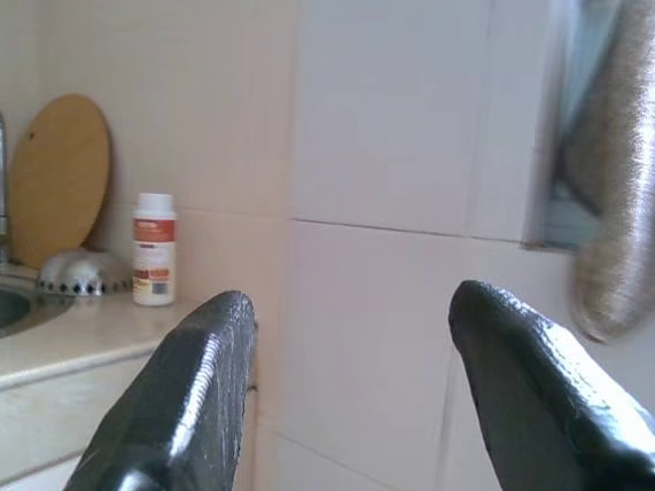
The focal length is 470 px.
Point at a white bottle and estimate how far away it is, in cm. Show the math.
Pixel: (155, 218)
Edge pixels: (153, 305), (155, 194)
Apparent span = sqrt((155 - 153)^2 + (305 - 194)^2) = 111 px
Actual span ≈ 13.0 cm
Distance from the camera = focal length * actual span / apparent span = 470 * 13.0 / 111 = 55.0 cm
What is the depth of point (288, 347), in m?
0.510
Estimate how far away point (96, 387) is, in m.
0.380
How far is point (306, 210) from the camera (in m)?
0.486
